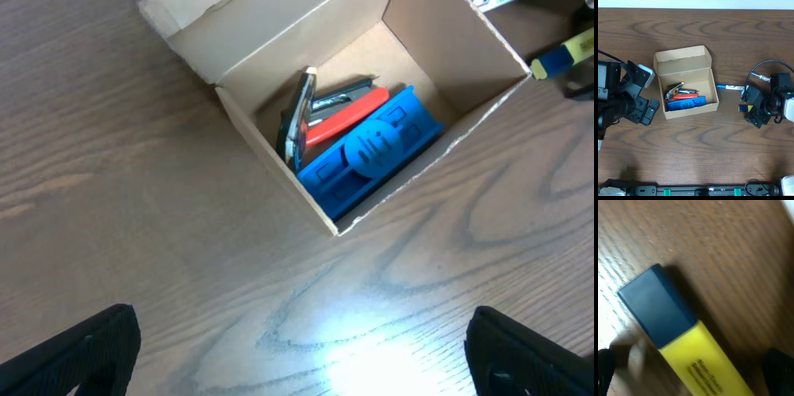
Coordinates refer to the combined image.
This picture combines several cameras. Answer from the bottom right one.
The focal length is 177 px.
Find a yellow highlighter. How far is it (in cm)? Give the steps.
Position in the image: (698, 358)
Edge pixels: (664, 358), (706, 328)
Apparent size = sqrt((706 - 664)^2 + (358 - 328)^2) = 52 px
True size ≈ 2.4 cm
Distance = focal length * true size / apparent size = 177 * 2.4 / 52 = 8.2 cm
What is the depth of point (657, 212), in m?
0.090
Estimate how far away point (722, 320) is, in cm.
9.5
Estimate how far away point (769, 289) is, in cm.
9.3
